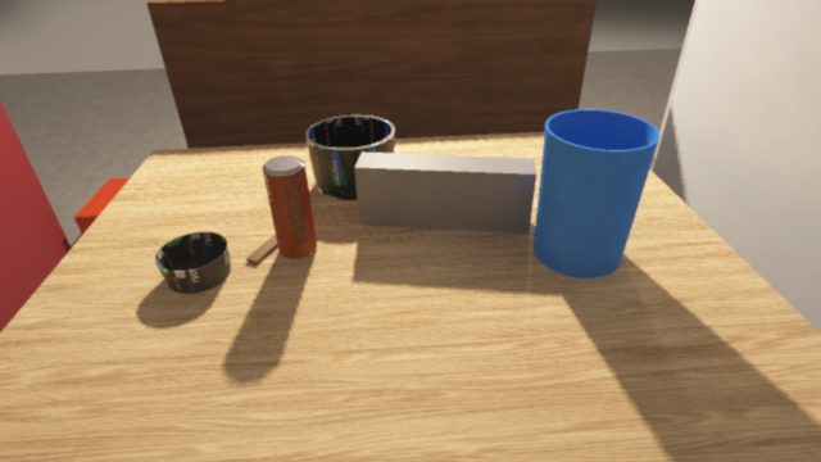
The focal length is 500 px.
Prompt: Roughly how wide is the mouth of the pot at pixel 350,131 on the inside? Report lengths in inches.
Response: 5.4

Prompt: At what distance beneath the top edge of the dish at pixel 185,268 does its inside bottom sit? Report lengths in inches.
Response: 1.4

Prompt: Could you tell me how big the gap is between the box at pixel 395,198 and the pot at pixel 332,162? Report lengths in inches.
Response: 0.9

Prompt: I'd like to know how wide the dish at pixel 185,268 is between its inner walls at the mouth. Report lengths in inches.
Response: 3.4

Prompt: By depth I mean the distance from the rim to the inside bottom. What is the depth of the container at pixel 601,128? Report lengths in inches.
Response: 6.8

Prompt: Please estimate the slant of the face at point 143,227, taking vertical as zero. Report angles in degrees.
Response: 90

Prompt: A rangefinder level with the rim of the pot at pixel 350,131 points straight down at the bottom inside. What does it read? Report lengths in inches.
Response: 3.4

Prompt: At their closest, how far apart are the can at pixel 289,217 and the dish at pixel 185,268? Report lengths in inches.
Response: 2.4

